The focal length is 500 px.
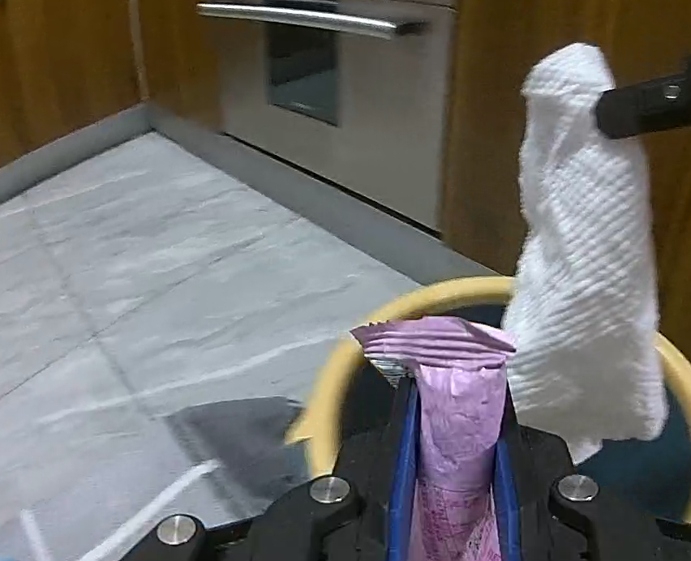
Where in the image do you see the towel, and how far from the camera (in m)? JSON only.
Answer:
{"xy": [585, 263], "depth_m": 0.166}

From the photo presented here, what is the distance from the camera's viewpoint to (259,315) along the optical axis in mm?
738

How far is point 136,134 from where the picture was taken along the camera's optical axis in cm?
134.2

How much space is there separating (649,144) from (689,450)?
28.9 centimetres

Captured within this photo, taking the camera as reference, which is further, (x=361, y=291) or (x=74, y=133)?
(x=74, y=133)

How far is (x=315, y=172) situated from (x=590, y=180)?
691mm

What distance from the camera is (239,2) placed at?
76.9 cm

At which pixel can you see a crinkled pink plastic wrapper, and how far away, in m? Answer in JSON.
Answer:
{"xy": [460, 457], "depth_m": 0.096}

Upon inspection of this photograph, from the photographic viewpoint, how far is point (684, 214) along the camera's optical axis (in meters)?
0.392

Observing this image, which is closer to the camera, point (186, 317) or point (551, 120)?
point (551, 120)

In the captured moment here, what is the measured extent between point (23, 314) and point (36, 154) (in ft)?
1.931

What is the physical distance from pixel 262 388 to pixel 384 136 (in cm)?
37.1

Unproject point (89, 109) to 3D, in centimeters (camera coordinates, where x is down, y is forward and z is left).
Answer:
(-45.5, 119.3, 72.8)

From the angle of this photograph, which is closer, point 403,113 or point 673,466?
point 673,466

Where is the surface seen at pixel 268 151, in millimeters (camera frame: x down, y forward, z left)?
(-239, 912, 149)

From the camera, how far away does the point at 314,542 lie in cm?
6.9

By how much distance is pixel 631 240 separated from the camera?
158mm

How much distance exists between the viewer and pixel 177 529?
7.1 centimetres

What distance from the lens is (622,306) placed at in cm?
16.3
